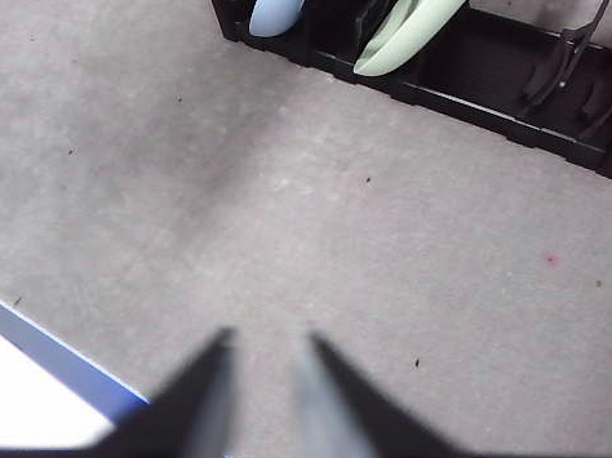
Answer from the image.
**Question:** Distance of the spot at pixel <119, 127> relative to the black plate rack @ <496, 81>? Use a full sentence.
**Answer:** The spot at pixel <119, 127> lies at a distance from the black plate rack @ <496, 81> of about 36.3 cm.

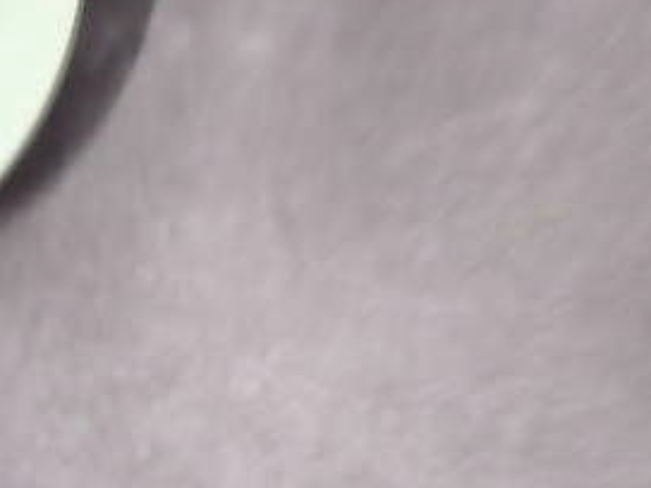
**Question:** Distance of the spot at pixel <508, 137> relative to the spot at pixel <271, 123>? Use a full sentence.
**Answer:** The spot at pixel <508, 137> lies at a distance from the spot at pixel <271, 123> of about 6.8 cm.

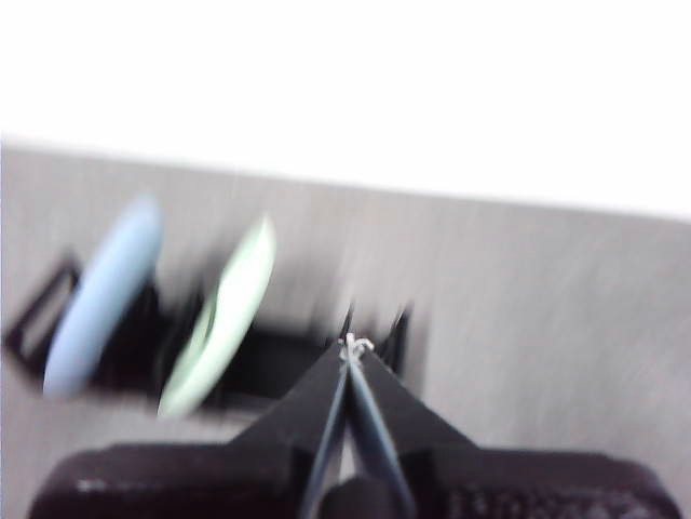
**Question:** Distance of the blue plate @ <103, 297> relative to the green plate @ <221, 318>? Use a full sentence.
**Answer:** The blue plate @ <103, 297> lies at a distance from the green plate @ <221, 318> of about 11.3 cm.

